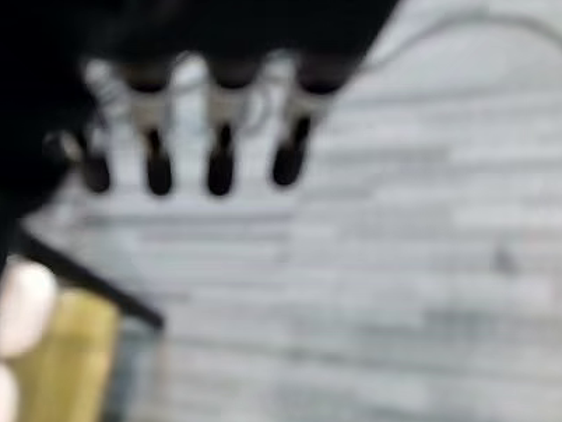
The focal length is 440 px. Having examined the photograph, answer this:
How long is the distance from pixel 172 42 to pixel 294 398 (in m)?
0.57

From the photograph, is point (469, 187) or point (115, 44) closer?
point (115, 44)

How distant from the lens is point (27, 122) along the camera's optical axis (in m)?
0.06

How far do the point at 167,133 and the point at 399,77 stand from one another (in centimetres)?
71.2

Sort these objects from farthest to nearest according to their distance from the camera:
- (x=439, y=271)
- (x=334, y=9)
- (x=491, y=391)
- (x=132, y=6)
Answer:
(x=439, y=271), (x=491, y=391), (x=334, y=9), (x=132, y=6)

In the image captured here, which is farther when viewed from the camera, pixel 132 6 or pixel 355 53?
pixel 355 53

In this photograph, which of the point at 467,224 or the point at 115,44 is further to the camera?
the point at 467,224

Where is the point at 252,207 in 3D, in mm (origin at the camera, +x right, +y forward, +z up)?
(-48, 735, 6)

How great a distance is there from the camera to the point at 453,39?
0.81m

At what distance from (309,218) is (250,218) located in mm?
94

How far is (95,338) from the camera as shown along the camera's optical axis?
1.795 ft

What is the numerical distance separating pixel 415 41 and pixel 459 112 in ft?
0.54

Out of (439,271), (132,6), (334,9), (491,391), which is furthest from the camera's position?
(439,271)

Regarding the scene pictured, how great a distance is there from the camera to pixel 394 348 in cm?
59.6

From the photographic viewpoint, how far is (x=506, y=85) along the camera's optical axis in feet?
2.45

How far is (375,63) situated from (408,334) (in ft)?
1.52

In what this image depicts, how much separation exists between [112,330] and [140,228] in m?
0.24

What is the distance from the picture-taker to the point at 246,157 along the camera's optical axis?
2.569ft

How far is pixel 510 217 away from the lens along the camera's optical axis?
652 mm

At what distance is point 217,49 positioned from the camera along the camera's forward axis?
9.4 centimetres

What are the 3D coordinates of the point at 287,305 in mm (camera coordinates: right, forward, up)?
(9, 647, -138)

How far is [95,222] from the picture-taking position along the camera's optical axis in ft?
2.57

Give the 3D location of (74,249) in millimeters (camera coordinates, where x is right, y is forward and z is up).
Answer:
(-379, 765, -68)
